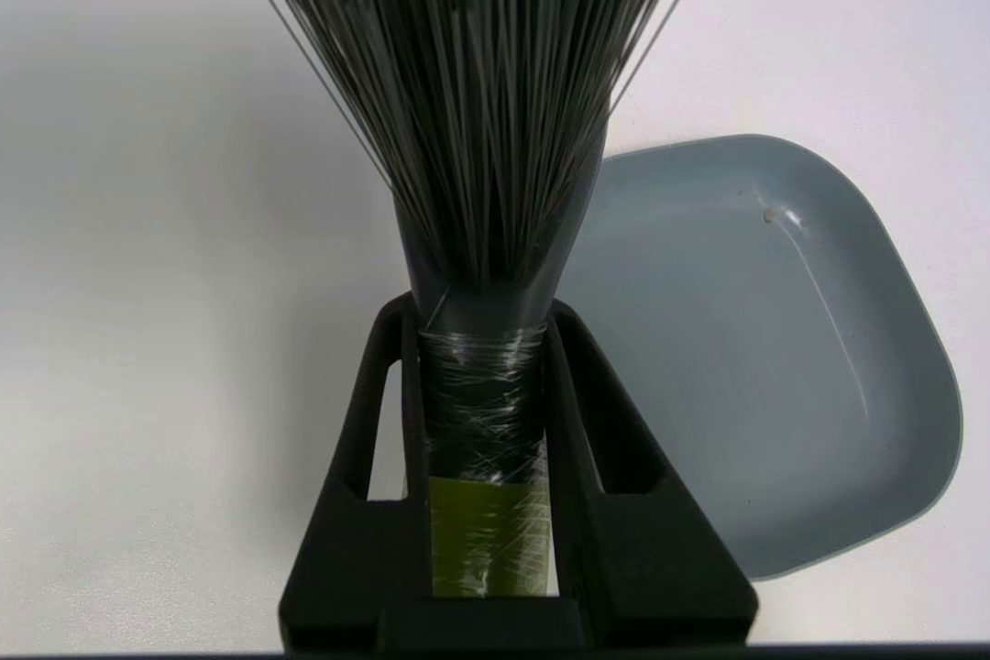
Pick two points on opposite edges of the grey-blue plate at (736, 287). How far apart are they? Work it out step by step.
Physical size ≈ 14.8 cm
Edges: (646, 150), (899, 525)
Size in pixels = √((899 − 646)² + (525 − 150)²) = 452 px
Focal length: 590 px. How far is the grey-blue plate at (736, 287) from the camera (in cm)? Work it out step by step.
Distance = focal length × physical size ÷ size in pixels = 590 × 14.8 ÷ 452 = 19.3 cm
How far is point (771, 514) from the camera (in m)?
0.190
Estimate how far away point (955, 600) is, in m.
0.208
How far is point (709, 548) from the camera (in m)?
0.070
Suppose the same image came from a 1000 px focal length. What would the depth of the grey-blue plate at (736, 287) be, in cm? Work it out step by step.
Distance = focal length × physical size ÷ size in pixels = 1000 × 14.8 ÷ 452 = 32.7 cm
